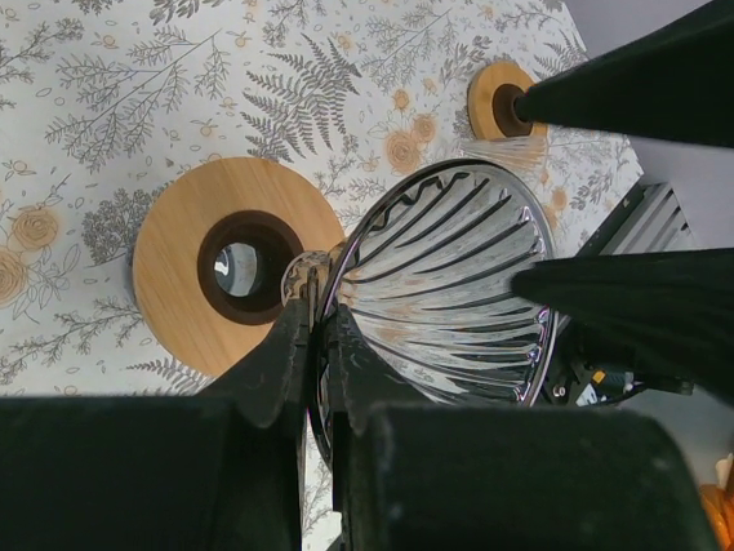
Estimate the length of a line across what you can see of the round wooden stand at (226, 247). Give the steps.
Real span ~ 11.2 cm
Edge pixels: (157, 335), (288, 171)
Span in the image = sqrt((288 - 157)**2 + (335 - 171)**2) = 210 px
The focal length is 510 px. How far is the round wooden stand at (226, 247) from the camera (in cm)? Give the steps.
Depth = focal length * real span / span in the image = 510 * 11.2 / 210 = 27.2 cm
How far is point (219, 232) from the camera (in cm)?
26.2
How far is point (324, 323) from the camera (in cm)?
12.3
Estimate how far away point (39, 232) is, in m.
0.346
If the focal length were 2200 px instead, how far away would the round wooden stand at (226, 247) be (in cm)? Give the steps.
Depth = focal length * real span / span in the image = 2200 * 11.2 / 210 = 117.3 cm
